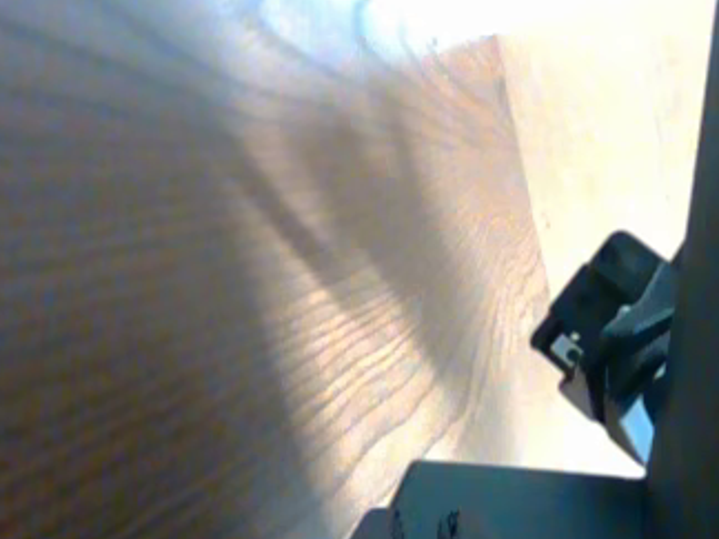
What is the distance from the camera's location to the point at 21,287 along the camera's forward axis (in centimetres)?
17.0

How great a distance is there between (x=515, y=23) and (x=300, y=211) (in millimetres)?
696

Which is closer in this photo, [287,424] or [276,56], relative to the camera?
[287,424]

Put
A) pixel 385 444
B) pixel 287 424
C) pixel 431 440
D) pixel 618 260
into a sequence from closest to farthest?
1. pixel 287 424
2. pixel 618 260
3. pixel 385 444
4. pixel 431 440

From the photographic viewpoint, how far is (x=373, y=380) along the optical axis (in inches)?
13.59

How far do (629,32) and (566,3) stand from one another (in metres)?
0.087

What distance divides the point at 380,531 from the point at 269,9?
27.9cm

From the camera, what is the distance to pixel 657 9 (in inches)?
33.76

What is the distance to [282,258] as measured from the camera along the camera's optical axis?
0.287 meters

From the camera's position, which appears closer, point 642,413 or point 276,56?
point 642,413

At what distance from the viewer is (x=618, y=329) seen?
0.848ft

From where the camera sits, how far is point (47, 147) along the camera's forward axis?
18.6 centimetres

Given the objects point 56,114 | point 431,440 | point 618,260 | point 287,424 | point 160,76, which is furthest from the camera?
point 431,440

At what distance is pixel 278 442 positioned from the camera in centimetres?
25.6

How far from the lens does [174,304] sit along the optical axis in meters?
0.219

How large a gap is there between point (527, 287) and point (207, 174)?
589 millimetres

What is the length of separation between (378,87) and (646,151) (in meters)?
0.584

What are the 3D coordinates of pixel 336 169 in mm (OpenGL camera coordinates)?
(-10, 48, -353)

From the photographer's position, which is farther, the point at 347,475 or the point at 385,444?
the point at 385,444

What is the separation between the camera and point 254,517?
0.764 ft

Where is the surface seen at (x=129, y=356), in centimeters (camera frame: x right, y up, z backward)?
(-6.1, -2.3, -19.8)

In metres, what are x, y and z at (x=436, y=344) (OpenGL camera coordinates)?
(0.048, -0.047, -0.446)

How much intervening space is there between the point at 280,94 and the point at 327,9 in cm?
9.6
